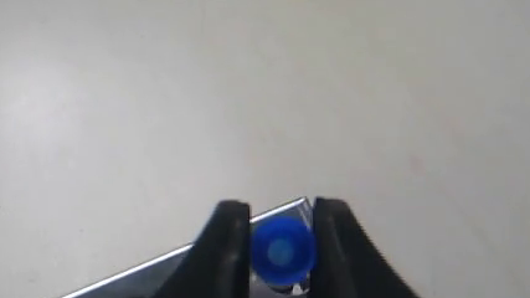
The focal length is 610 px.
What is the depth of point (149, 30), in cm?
37.6
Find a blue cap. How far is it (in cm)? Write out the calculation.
Location: (282, 242)
Edges: (283, 216), (283, 284)
Size in the image = 284 - 216 = 68 px
Physical size ≈ 1.2 cm
Distance from the camera = focal length * physical size / size in the image = 610 * 1.2 / 68 = 10.8 cm
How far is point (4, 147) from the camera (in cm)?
31.3
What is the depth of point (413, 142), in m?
0.344
